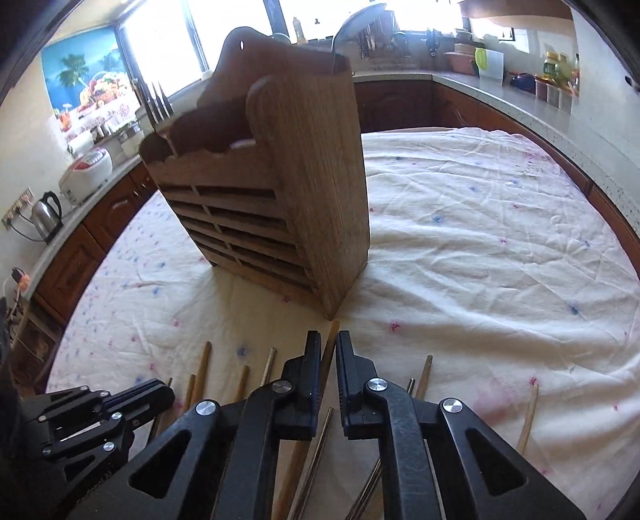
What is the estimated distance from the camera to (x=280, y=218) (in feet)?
0.345

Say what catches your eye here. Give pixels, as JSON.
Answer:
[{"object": "fork", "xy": [158, 102]}, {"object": "kettle", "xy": [45, 211]}, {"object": "spoon", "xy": [352, 28]}, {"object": "wooden chopstick", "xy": [326, 360]}]

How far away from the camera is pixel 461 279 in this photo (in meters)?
0.154

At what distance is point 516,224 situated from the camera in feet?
0.567

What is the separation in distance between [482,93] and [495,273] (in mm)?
606

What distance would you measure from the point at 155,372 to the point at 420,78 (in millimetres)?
1224

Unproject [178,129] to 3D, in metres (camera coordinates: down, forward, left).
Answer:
(-0.076, 0.096, 0.077)

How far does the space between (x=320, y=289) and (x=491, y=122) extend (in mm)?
645

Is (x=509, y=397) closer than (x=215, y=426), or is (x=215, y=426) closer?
(x=215, y=426)

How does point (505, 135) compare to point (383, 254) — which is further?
point (505, 135)

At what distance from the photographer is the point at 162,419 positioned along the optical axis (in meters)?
0.126

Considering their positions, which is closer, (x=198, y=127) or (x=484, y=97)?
(x=198, y=127)

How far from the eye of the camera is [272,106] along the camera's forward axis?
67 mm

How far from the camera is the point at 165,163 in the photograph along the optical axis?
120 millimetres

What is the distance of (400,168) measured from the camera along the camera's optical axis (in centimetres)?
26.2

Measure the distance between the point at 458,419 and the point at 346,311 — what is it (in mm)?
106

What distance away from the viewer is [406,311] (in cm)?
14.9

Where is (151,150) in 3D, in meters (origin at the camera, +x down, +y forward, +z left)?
(-0.091, 0.130, 0.127)
